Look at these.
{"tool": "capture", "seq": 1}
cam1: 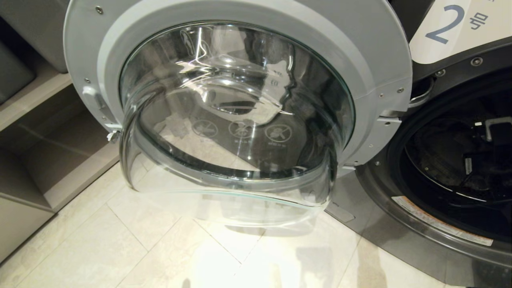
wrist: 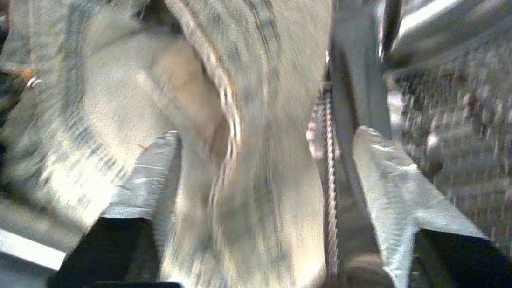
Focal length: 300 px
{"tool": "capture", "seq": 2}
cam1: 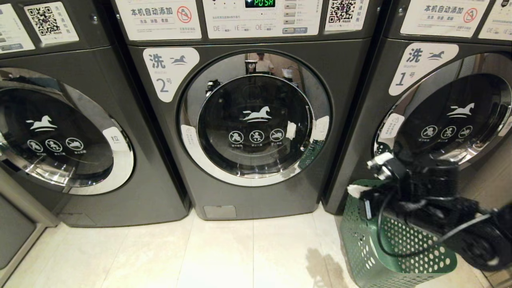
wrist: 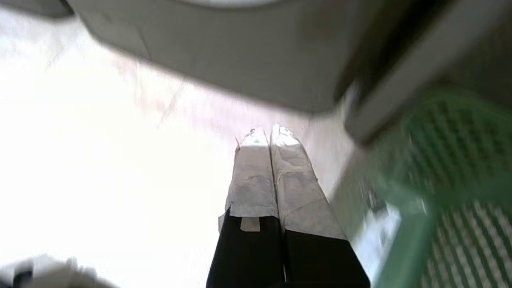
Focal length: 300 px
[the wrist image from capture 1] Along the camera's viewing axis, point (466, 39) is 40 cm out.
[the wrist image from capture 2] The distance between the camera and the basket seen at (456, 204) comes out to 62 cm.
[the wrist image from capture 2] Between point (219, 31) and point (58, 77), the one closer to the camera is point (219, 31).
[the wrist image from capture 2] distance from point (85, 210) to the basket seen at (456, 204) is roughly 78 cm
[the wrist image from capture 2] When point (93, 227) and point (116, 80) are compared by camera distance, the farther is point (116, 80).
